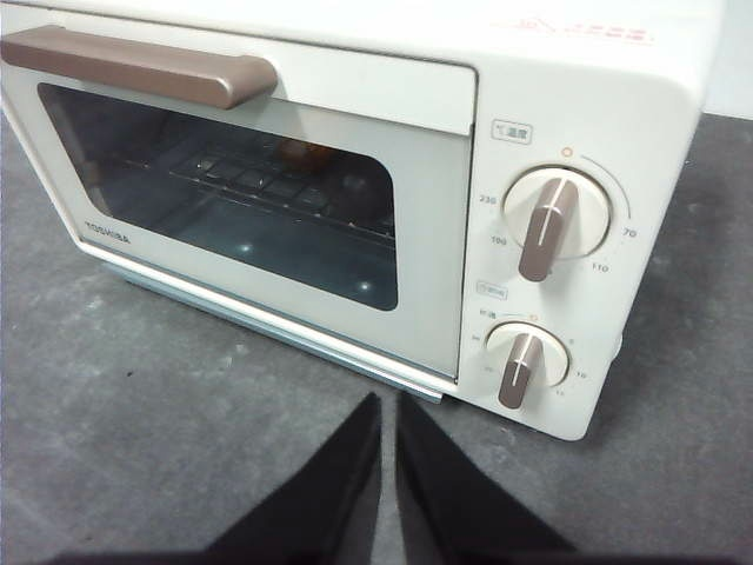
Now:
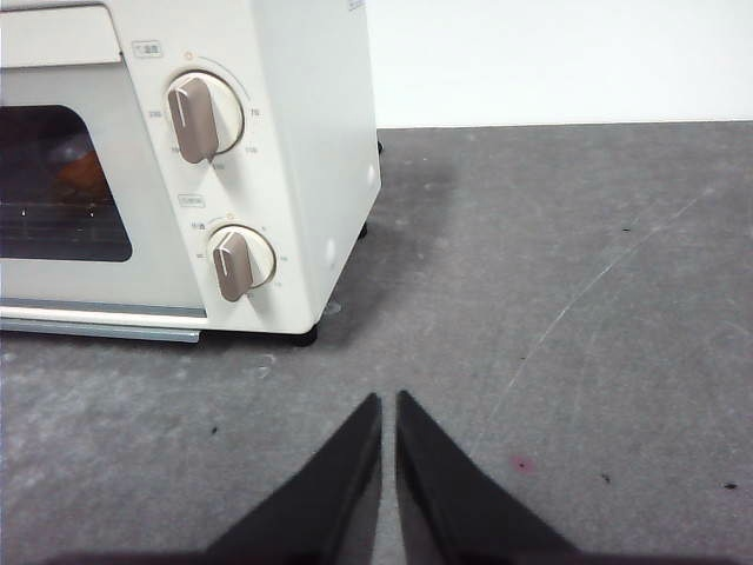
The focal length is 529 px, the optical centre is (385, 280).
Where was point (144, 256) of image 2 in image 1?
[408, 312]
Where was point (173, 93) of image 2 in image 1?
[543, 210]
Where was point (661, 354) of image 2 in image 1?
out of view
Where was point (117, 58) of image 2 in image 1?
[465, 131]
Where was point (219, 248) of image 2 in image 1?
[517, 361]
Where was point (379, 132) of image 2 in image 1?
hidden
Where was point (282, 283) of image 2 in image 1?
[567, 393]
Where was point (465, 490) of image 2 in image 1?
on the gripper
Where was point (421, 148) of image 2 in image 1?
hidden
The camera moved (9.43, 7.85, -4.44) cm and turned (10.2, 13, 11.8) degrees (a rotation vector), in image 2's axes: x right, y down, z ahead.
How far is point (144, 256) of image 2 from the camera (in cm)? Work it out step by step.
In image 1: (408, 312)
Lens distortion: small
Without the rotation = (408, 312) rotated by (-10.2, -13, -11.8) degrees = (303, 417)
Disparity in y = 417 − 256 = 161 px
Pixels from centre = 417 − 280 = 137 px
Depth = (focal length × move down − pixels from centre × move ahead) / disparity = (529 × 7.85 − 137 × (-4.44)) / 161 = (4152.65 − (-608.28)) / 161 = 4760.93 / 161 = 29.6 cm
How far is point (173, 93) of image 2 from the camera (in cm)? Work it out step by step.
In image 1: (543, 210)
Lens distortion: small
Without the rotation = (543, 210) rotated by (-10.2, -13, -11.8) degrees = (411, 288)
Disparity in x = 411 − 173 = 238 px
Pixels from centre = 411 − 385 = 26 px
Depth = (focal length × move right − pixels from centre × move ahead) / disparity = (529 × 9.43 − 26 × (-4.44)) / 238 = (4988.47 − (-115.44)) / 238 = 5103.91 / 238 = 21.4 cm
